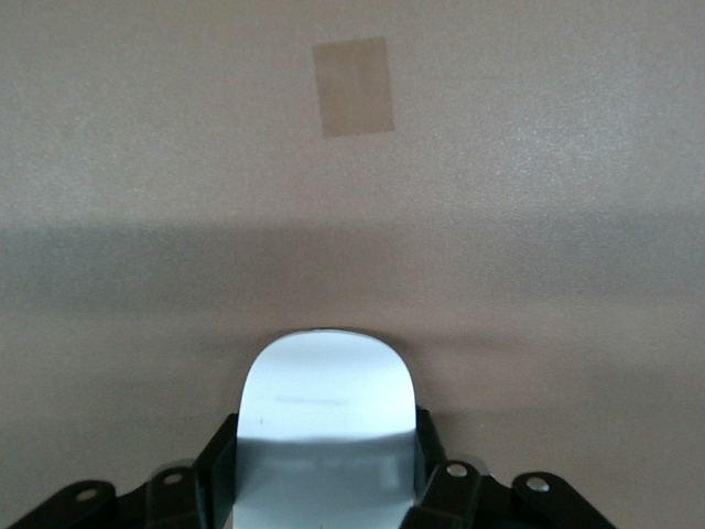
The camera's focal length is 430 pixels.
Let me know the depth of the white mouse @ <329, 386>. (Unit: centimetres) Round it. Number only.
13

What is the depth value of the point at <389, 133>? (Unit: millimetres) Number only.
140

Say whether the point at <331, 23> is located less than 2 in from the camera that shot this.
no

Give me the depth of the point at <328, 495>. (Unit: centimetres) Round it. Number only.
13

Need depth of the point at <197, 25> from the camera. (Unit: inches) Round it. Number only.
5

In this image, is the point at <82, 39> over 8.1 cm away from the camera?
yes

